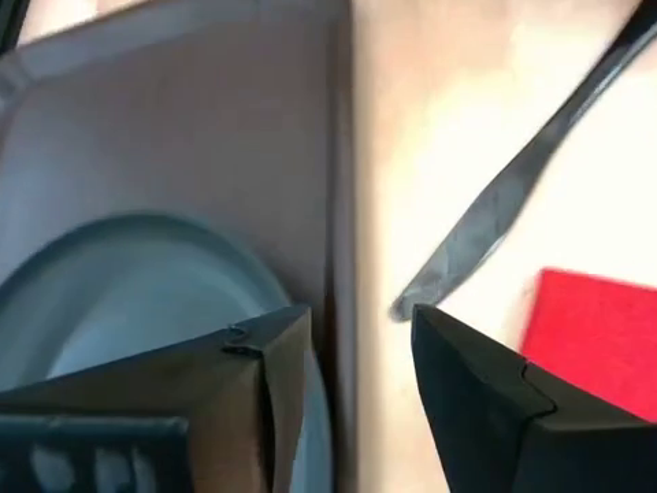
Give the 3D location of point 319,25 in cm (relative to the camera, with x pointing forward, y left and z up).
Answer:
(29.5, 0.6, 14.7)

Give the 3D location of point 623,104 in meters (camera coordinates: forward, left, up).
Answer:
(0.219, -0.142, 0.068)

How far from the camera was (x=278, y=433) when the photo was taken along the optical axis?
0.082 m

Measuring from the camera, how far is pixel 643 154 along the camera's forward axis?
0.685 ft

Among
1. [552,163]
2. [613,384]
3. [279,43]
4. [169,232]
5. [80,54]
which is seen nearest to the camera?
[613,384]

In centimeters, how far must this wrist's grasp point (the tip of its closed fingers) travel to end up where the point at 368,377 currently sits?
11.3

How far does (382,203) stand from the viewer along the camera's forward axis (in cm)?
24.3

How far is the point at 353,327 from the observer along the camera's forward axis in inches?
8.17

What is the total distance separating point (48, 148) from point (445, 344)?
375mm

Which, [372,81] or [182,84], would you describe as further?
[182,84]

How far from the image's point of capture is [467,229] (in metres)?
0.223

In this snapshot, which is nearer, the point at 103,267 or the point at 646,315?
the point at 646,315

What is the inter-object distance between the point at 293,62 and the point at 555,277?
208mm

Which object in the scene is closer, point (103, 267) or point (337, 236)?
point (337, 236)

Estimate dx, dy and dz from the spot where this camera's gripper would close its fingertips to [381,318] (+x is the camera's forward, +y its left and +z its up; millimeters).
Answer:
(112, -21, -15)

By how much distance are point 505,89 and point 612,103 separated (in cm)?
5.0

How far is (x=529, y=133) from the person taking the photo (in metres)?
0.229

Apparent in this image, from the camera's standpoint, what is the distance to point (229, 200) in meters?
0.271

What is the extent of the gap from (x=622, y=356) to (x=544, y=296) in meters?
0.034

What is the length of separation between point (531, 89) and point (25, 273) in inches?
12.17

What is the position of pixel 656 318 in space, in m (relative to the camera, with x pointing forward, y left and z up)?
(0.171, -0.123, -0.027)

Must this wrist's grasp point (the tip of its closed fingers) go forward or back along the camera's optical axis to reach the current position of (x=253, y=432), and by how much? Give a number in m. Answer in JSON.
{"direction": "back", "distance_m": 0.044}

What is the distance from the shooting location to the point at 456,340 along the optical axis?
85mm

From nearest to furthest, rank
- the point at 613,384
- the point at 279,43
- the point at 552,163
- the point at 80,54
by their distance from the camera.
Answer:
the point at 613,384
the point at 552,163
the point at 279,43
the point at 80,54

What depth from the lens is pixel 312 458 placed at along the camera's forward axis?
0.184 metres

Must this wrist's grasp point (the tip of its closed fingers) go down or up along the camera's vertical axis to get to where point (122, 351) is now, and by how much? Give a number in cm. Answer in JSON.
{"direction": "down", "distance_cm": 4.1}

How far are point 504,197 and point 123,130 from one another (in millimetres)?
269
